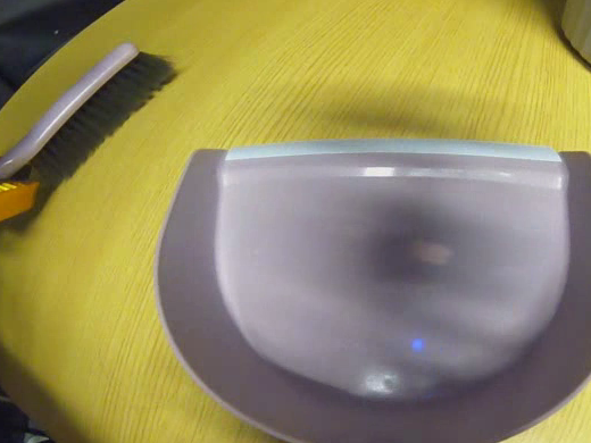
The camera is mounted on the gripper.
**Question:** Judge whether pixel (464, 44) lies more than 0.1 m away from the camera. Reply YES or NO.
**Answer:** YES

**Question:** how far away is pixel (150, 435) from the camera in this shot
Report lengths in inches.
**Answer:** 6.7 in

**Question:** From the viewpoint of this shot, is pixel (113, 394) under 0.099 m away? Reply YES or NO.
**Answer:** NO

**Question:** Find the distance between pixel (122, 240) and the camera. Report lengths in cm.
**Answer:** 23.2 cm

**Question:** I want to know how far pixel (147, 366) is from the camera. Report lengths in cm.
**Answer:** 19.0 cm

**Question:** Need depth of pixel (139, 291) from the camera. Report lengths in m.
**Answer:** 0.212 m

